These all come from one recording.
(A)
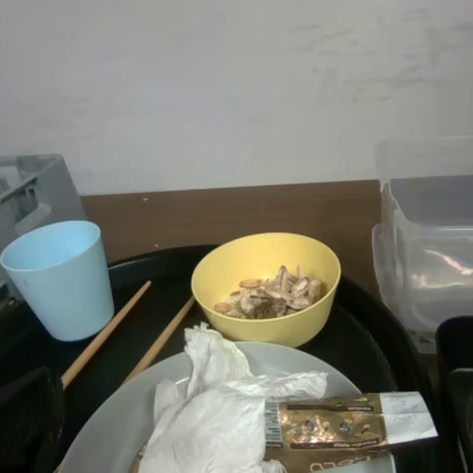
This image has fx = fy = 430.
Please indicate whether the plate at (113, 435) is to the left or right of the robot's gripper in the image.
left
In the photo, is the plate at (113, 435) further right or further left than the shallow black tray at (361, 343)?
left
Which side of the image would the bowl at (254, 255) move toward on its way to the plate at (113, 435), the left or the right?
left
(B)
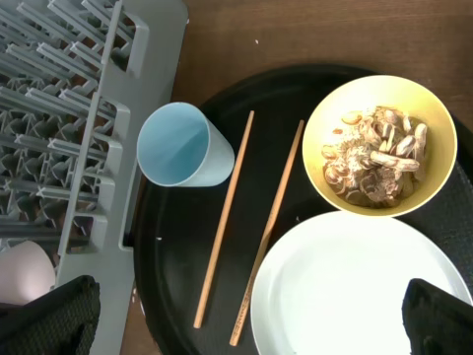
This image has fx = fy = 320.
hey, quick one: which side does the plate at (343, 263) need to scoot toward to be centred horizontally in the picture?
left
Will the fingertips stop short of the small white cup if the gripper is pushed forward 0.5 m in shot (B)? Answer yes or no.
no
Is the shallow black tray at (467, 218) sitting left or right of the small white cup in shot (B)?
right
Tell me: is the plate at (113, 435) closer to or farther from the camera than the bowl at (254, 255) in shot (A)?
closer
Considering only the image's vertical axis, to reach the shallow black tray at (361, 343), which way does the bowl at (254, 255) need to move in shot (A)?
down
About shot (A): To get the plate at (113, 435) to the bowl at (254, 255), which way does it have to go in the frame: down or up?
up
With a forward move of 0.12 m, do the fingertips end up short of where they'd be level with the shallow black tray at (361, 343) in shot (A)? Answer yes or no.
yes
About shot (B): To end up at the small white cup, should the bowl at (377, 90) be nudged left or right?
left
